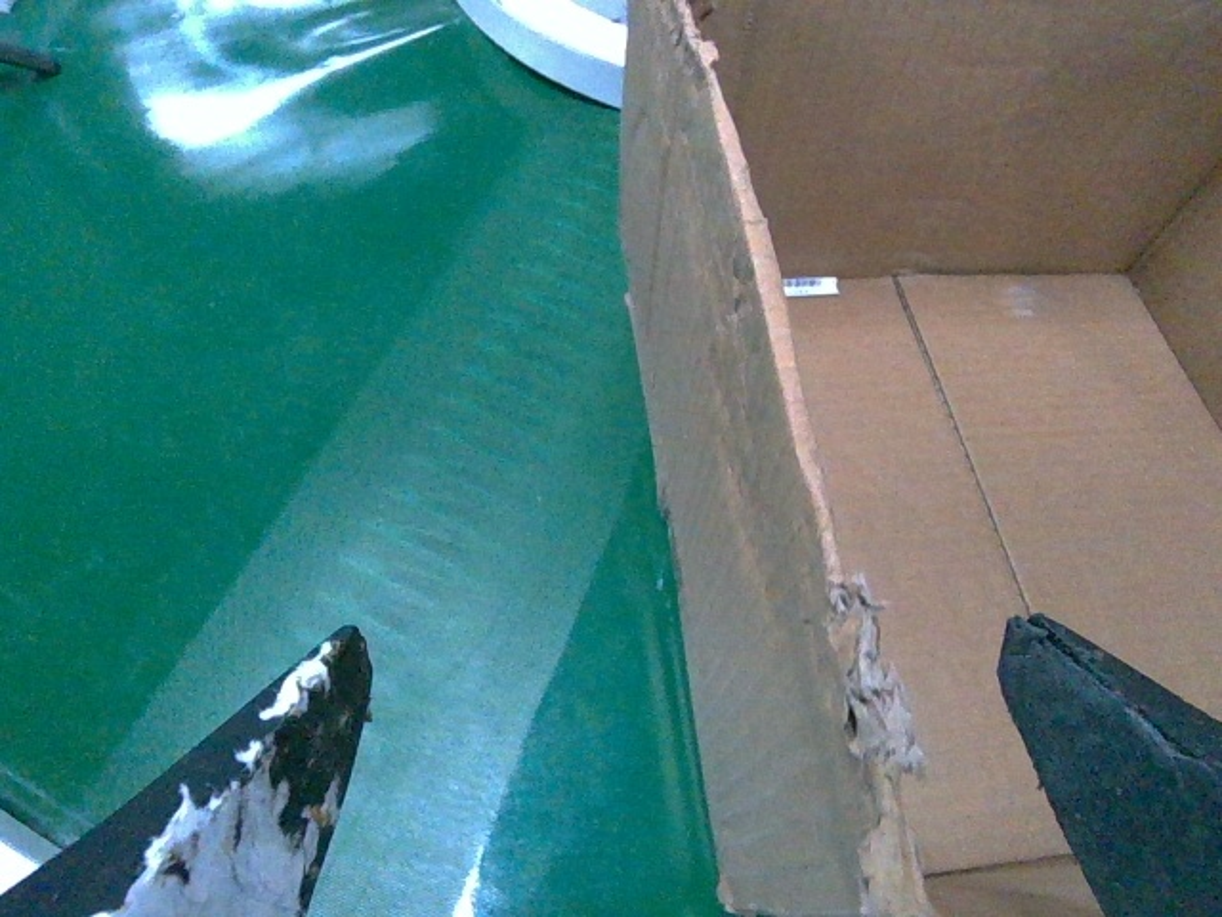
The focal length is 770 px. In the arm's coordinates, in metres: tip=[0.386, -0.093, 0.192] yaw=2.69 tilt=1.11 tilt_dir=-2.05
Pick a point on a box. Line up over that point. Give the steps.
Box: at (957, 444)
Going straight down, the gripper lands at: (627, 858)
Gap right in the image ≈ 0.169 m
Gap up in the image ≈ 0.184 m
Image right, in the arm's axes = (cos(yaw), sin(yaw)) = (cos(2.69), sin(2.69)) = (-0.900, 0.436)
Image up, in the arm's axes = (-sin(yaw), cos(yaw)) = (-0.436, -0.900)
Move = gap right × image right + gap up × image up = 0.169 × (-0.900, 0.436) + 0.184 × (-0.436, -0.900) = (-0.232, -0.092) m
Goal = tip + move = (0.386, -0.093) + (-0.232, -0.092) = (0.154, -0.185) m
Distance to move = √((-0.232)² + (-0.092)²) = 0.250 m
Lined up to begin with (within 0.02 m)? 0.250 ≥ 0.02, so no
